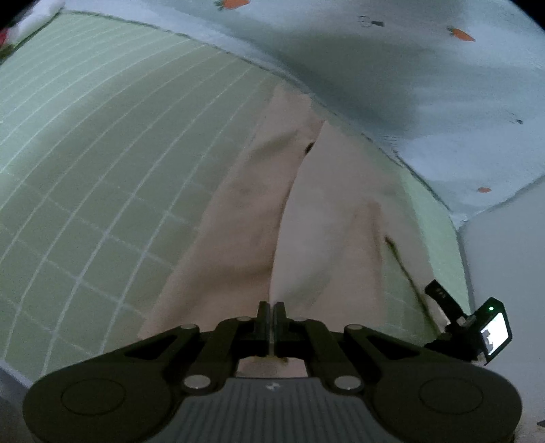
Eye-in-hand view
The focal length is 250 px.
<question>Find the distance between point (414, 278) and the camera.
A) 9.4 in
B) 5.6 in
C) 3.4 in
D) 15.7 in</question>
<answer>D</answer>
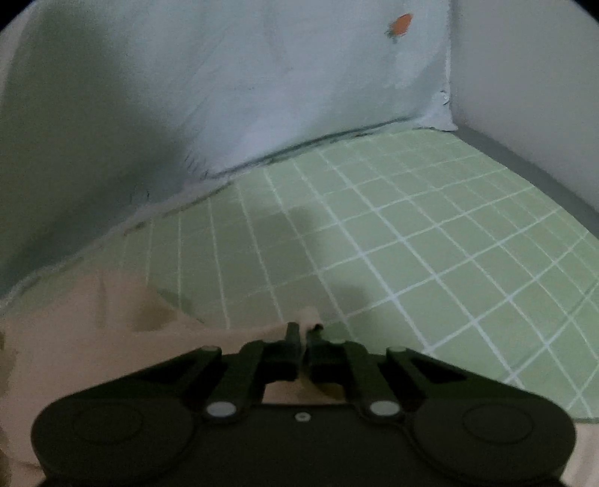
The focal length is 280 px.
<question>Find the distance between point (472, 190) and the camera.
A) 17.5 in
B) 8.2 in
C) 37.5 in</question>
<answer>B</answer>
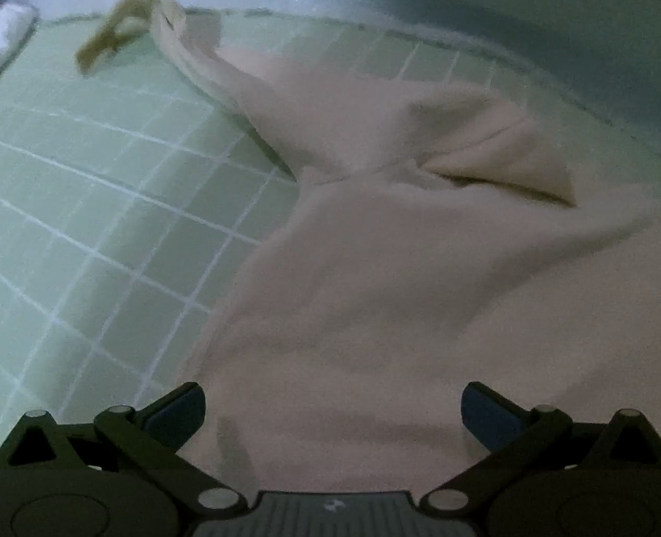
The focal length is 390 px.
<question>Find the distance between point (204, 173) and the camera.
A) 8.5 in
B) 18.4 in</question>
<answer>A</answer>
